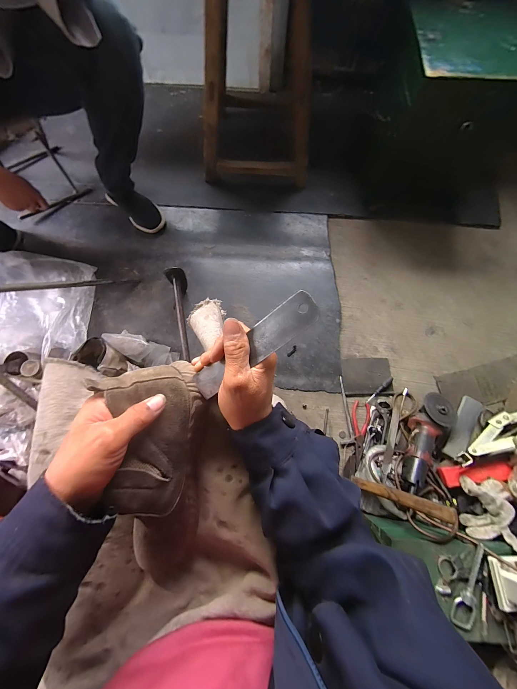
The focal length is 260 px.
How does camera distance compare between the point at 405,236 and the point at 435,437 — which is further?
the point at 405,236

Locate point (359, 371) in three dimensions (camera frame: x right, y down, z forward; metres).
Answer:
(0.305, 0.080, 0.787)

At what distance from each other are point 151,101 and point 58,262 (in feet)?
2.331

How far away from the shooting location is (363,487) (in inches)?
25.42

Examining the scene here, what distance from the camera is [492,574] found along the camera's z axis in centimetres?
46.7

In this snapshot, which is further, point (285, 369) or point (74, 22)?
point (285, 369)

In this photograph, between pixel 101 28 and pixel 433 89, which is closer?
pixel 101 28

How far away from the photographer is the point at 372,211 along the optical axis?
878 mm

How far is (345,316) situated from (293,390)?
11.44 inches

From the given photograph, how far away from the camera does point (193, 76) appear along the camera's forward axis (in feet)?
3.255

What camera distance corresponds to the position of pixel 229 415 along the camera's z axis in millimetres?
261

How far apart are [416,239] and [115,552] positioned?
1.078 m

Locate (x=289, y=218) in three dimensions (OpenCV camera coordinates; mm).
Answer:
(106, -434, 898)

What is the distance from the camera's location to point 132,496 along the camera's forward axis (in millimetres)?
253

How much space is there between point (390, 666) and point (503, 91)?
42.00 inches

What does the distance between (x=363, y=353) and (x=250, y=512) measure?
0.623m

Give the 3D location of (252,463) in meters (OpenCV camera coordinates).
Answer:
(-0.007, 0.126, 0.277)

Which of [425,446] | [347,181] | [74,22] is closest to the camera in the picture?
[74,22]

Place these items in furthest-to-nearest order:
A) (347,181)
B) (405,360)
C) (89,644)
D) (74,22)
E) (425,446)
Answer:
(347,181)
(405,360)
(425,446)
(74,22)
(89,644)

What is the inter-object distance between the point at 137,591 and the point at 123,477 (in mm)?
199

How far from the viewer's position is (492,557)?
46.9cm

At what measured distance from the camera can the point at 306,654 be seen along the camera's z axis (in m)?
0.191

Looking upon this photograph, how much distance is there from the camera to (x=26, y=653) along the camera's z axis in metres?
0.199
